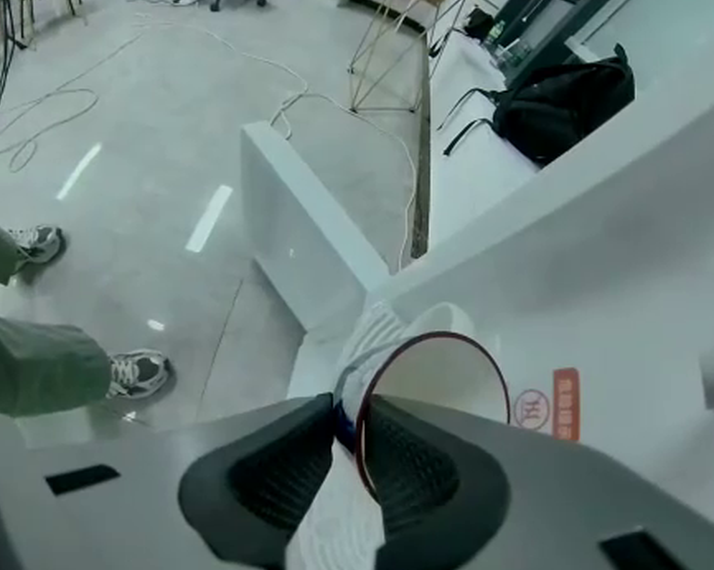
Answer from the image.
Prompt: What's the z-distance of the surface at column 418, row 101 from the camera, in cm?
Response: 128.2 centimeters

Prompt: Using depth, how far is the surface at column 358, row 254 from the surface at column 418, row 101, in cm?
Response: 151.3 centimeters

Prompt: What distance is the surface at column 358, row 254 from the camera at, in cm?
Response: 29.6 centimeters

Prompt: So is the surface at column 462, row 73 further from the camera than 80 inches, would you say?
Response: No

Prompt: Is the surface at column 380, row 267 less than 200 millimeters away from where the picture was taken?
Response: No

